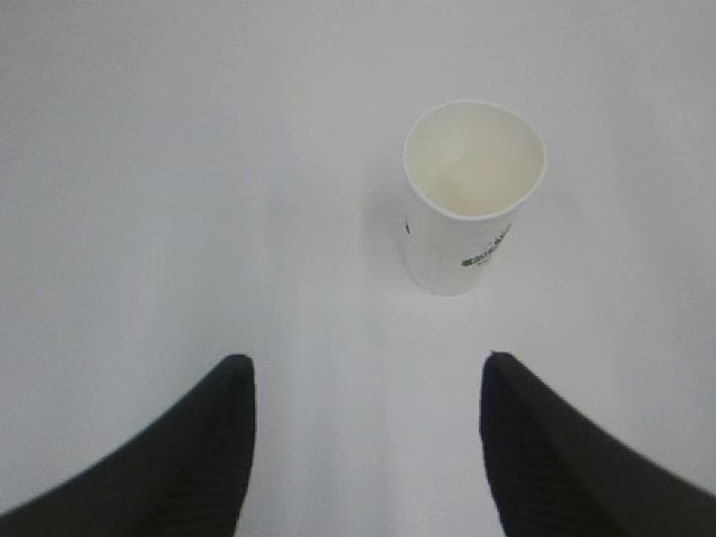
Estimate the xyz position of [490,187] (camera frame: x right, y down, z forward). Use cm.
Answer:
(9.0, -4.3, 37.3)

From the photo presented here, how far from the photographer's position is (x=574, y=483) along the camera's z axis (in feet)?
0.241

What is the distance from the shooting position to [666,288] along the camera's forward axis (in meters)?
0.391

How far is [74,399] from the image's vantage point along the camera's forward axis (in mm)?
343

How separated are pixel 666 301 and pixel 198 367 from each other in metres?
0.320

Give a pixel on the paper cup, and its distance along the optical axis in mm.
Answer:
(470, 201), 394 mm

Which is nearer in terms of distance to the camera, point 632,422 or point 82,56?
point 632,422

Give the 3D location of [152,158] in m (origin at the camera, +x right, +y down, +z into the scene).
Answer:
(-0.169, -0.076, 0.455)

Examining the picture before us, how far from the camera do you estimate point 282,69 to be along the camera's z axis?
52.0 cm

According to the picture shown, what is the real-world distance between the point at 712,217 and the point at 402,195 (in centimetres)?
23.8

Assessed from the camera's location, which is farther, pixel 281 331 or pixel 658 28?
pixel 658 28

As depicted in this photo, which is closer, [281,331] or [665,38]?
[281,331]

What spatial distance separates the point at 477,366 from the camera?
14.09 inches

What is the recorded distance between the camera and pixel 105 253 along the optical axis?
1.320 ft

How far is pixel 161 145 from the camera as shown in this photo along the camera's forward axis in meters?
0.463

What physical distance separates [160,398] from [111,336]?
0.058 m

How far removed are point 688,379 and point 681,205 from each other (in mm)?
148

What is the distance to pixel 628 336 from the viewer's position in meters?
0.370
